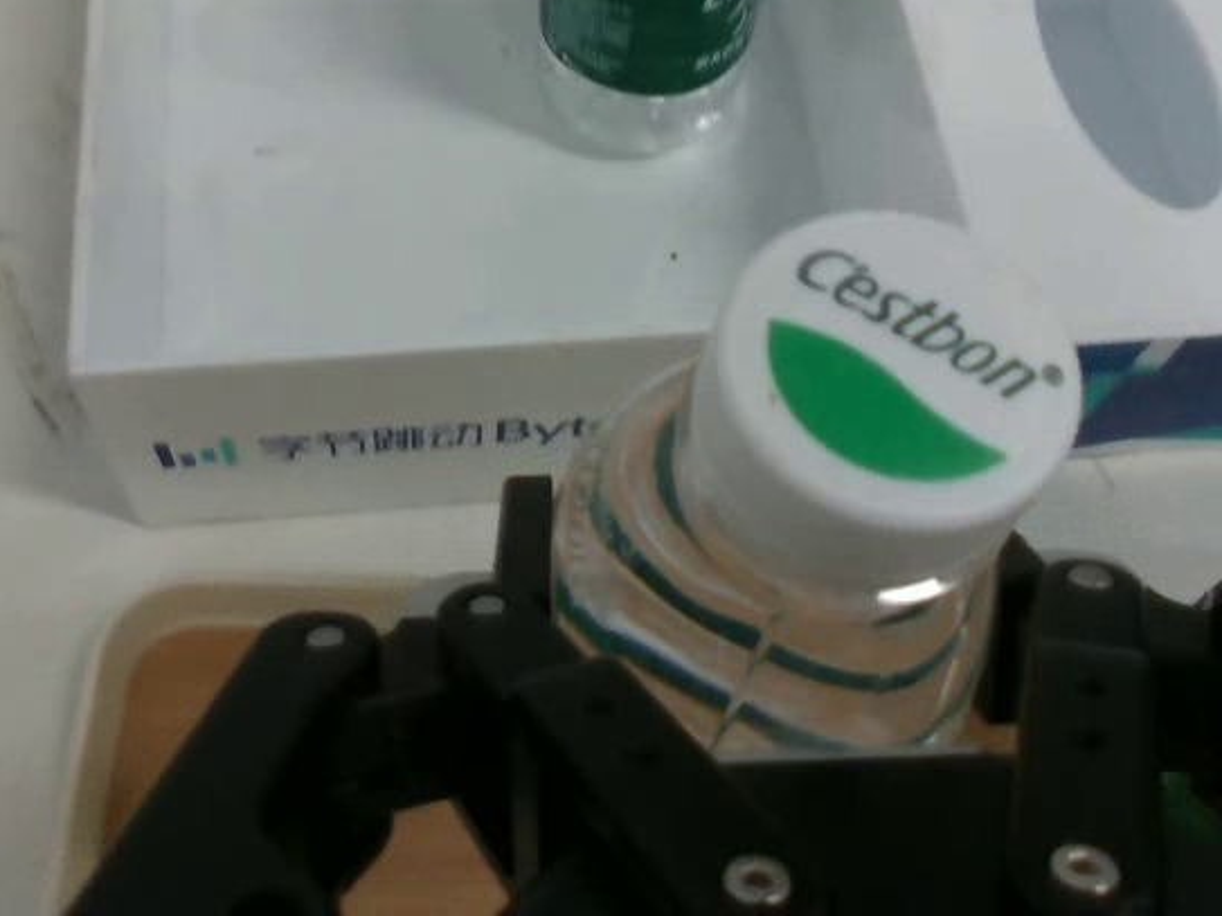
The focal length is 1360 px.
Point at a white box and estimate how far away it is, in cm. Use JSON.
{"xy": [354, 273], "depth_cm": 37.1}
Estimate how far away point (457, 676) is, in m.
0.137
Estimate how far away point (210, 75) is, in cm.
40.4
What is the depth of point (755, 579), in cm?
14.1
